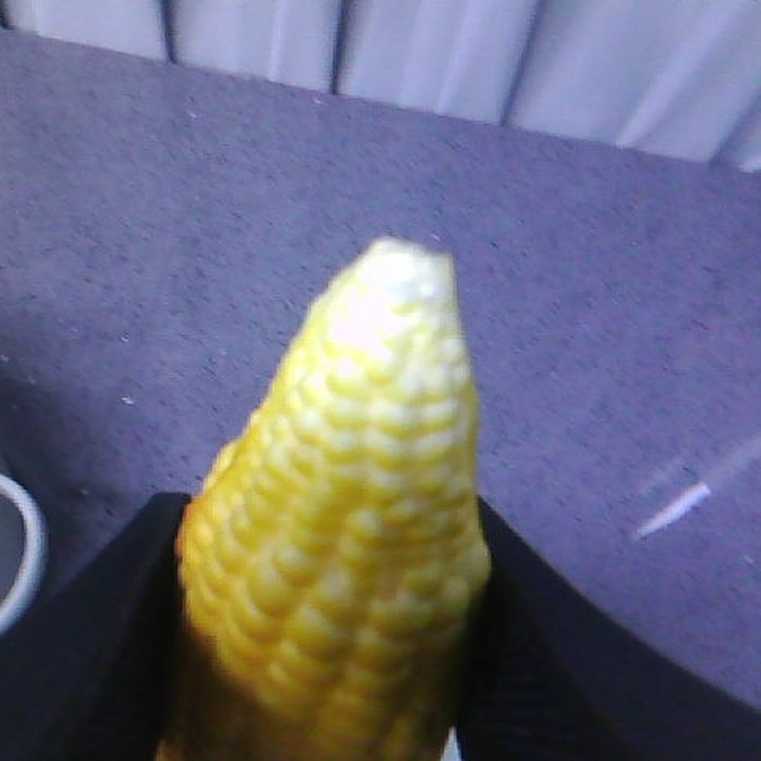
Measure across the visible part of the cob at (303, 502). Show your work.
Physical size ≈ 3.4 cm
Endpoints: (201, 493), (477, 519)
Apparent size = √((477 − 201)² + (519 − 493)²) = 277 px
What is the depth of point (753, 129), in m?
0.543
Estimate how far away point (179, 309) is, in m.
0.486
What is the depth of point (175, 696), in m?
0.101
